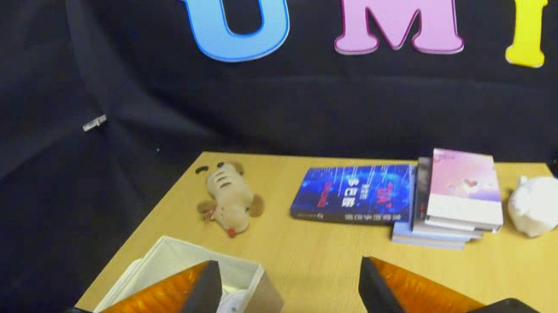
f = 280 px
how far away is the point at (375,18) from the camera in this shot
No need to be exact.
approx. 61 centimeters
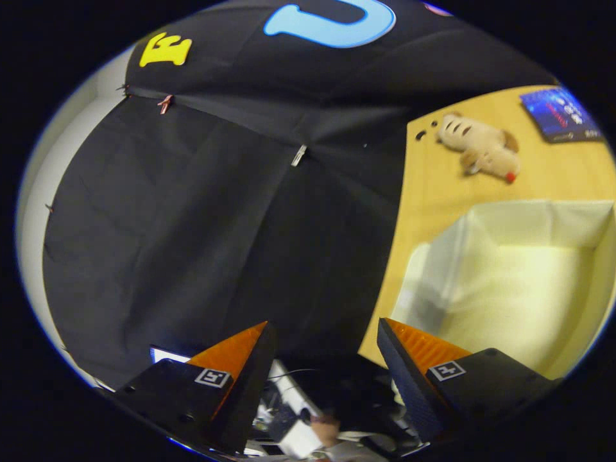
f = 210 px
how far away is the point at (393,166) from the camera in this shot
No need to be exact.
approx. 88 centimeters
